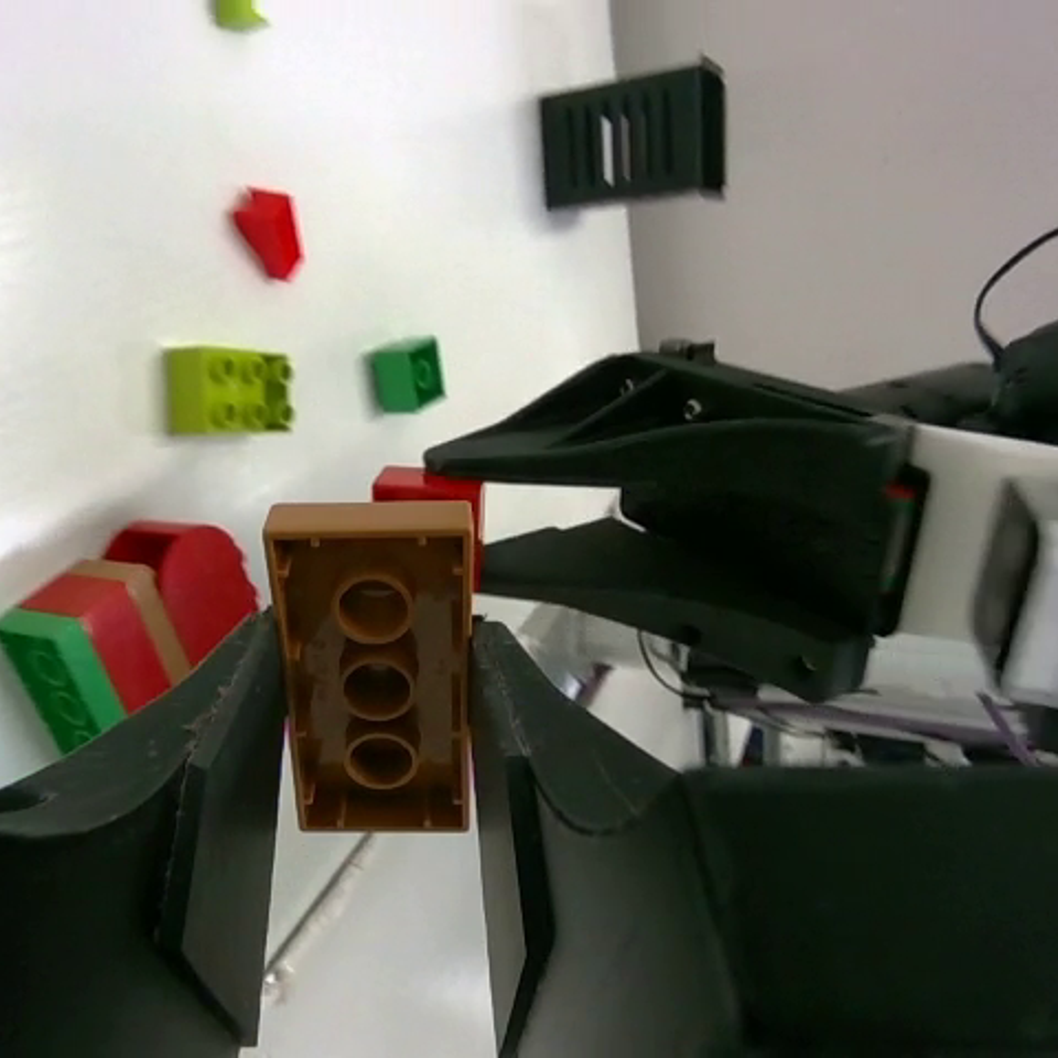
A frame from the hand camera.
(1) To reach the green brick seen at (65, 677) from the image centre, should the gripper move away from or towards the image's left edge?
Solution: towards
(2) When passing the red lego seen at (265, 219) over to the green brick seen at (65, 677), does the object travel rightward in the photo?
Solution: no
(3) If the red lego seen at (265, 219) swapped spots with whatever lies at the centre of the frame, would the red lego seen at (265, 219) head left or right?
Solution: right
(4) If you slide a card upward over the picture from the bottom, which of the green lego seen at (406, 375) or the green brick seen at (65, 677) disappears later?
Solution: the green lego
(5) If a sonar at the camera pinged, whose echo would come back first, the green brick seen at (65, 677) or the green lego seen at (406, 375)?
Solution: the green brick
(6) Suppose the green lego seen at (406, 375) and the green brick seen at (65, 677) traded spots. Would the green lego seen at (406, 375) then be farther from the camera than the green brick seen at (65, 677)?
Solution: no
